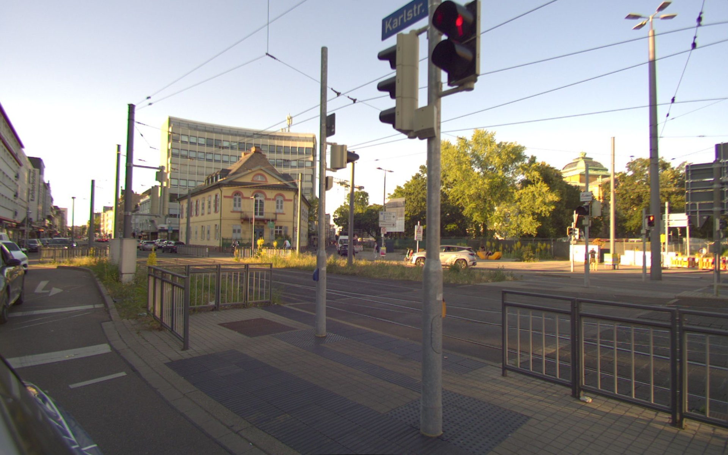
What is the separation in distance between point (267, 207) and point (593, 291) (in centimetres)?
4446

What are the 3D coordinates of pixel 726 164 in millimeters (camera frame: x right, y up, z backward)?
(19111, 3129, -19626)

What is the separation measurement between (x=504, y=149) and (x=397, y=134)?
6755 cm

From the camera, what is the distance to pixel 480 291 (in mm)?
12775

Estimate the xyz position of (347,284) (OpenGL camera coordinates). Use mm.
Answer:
(-397, -2166, -14483)

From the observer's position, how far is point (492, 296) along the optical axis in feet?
38.2

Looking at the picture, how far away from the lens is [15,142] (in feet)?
185

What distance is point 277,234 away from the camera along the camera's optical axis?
52803 millimetres

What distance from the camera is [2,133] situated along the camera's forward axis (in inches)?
1804

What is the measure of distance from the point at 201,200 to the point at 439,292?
5446cm

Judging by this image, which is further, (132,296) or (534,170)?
(534,170)

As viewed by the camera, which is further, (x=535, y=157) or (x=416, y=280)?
(x=535, y=157)

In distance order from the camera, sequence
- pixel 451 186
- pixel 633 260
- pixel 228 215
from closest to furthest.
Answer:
pixel 633 260, pixel 228 215, pixel 451 186

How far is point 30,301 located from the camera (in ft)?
30.9

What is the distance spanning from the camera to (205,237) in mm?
56120

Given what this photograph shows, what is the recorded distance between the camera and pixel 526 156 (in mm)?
65531

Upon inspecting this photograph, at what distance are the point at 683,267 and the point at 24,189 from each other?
9553 cm

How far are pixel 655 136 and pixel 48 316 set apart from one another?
1046 inches

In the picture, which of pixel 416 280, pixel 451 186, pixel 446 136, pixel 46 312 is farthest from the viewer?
pixel 451 186

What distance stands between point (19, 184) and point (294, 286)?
7192cm

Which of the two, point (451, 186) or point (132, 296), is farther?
point (451, 186)

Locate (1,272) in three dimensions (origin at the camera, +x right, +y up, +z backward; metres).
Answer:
(-6.67, -0.83, -7.08)

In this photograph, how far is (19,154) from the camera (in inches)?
2416
